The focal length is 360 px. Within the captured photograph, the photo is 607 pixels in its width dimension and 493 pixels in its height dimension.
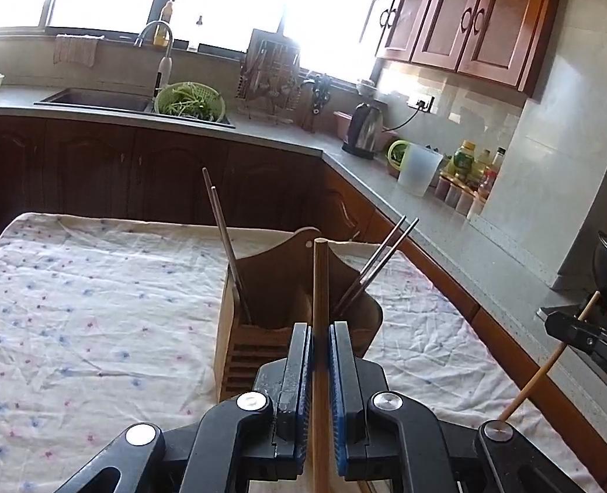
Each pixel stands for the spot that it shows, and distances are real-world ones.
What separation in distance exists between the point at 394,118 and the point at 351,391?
6.594ft

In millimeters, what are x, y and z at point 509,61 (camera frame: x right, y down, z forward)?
(634, -575, 876)

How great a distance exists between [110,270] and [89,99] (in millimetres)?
1263

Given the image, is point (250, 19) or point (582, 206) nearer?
point (582, 206)

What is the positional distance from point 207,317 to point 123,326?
115 mm

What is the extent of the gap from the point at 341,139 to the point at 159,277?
4.582ft

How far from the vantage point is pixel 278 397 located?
3.19 inches

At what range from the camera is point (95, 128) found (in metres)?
1.063

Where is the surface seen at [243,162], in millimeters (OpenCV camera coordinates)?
(-225, -314, 1321)

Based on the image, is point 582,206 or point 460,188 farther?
point 460,188

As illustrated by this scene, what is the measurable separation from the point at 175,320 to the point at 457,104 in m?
1.526

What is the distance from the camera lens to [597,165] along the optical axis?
0.673 m

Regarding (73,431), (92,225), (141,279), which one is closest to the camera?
(73,431)

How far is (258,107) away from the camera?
161.7 centimetres

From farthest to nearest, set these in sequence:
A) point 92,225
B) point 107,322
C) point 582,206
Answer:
point 582,206 → point 92,225 → point 107,322

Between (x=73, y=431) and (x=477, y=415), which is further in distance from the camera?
(x=477, y=415)

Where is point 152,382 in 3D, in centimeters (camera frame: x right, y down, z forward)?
(-16.2, 14.5, 34.2)

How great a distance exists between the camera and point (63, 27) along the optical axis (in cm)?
131.5

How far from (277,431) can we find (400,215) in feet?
2.980

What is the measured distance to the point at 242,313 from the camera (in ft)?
1.019

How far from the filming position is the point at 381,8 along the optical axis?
153.6 centimetres

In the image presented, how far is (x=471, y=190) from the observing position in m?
1.122

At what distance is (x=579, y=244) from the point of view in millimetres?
743
